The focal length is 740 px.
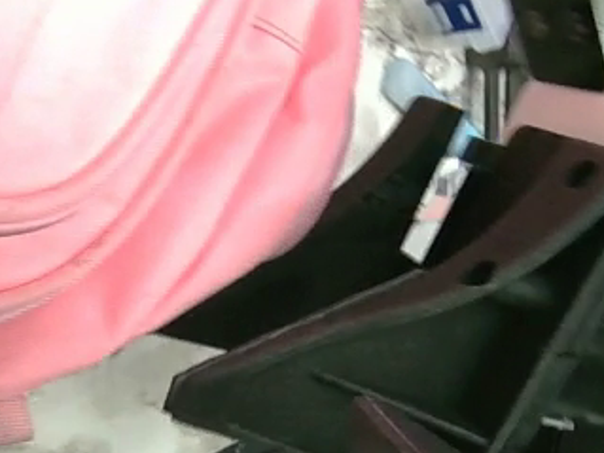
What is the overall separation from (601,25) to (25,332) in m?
0.165

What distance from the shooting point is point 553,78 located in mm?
234

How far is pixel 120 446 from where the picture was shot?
28.7cm

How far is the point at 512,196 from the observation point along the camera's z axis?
217 millimetres

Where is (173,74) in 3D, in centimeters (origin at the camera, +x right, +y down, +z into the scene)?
(-2.9, -3.3, 16.6)

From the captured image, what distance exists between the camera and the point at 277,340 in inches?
7.15

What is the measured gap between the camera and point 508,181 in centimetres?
22.3

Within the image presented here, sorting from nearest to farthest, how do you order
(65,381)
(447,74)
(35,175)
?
(35,175) < (65,381) < (447,74)

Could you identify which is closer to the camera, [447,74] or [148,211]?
[148,211]

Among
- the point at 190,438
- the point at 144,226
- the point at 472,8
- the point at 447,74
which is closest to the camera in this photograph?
the point at 144,226

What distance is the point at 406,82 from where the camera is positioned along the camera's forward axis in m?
0.447

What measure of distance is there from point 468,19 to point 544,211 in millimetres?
272

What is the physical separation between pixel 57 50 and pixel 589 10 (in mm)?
142

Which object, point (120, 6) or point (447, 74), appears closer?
point (120, 6)

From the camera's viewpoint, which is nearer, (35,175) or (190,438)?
(35,175)

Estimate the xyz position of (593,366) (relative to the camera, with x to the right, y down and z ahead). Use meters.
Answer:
(0.078, 0.038, 0.209)

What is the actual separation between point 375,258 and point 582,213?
0.267 ft

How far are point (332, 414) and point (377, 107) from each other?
27.7 centimetres

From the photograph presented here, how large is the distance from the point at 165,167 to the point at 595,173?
0.099m

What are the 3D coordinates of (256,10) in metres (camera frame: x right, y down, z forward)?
(-0.012, -0.054, 0.195)

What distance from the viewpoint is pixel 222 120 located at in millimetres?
188

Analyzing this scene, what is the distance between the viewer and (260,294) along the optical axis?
0.778ft

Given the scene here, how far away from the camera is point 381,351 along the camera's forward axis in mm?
185
